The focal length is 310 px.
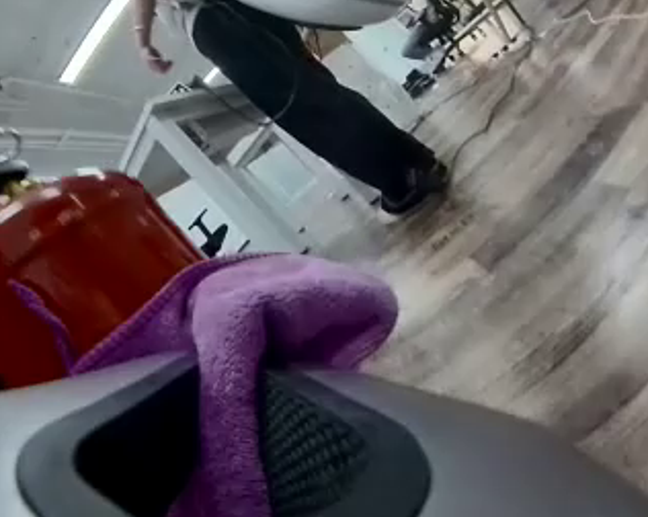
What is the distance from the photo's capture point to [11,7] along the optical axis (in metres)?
1.31

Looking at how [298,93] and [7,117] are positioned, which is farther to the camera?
[7,117]

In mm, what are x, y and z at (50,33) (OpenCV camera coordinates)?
(-2869, -2407, 1932)

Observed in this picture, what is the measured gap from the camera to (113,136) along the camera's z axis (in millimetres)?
3431

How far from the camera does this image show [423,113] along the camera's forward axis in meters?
2.15

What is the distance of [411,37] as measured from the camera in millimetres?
2999

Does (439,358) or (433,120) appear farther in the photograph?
(433,120)

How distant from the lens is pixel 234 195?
780mm

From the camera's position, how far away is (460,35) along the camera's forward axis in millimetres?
2949

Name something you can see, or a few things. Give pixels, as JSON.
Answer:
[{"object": "cloth", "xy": [257, 341]}, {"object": "red cylinder", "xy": [74, 271]}]

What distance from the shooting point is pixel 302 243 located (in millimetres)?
1698

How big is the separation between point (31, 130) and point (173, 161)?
9.367ft

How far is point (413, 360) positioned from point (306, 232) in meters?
1.74

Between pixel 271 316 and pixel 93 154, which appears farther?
pixel 93 154

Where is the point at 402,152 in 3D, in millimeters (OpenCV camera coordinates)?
(235, -293, 879)

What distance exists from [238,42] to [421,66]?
11.825ft

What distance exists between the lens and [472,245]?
60.7cm

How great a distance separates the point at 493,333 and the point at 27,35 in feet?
13.68
